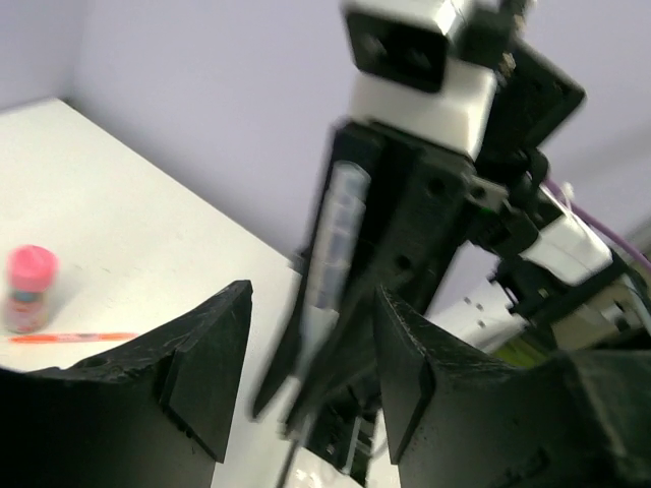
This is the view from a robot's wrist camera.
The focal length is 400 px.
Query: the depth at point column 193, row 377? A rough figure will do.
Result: about 9 centimetres
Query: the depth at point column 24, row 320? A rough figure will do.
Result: about 46 centimetres
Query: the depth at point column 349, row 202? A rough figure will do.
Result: about 12 centimetres
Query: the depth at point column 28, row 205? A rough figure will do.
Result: about 59 centimetres
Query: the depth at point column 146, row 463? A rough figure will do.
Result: about 7 centimetres
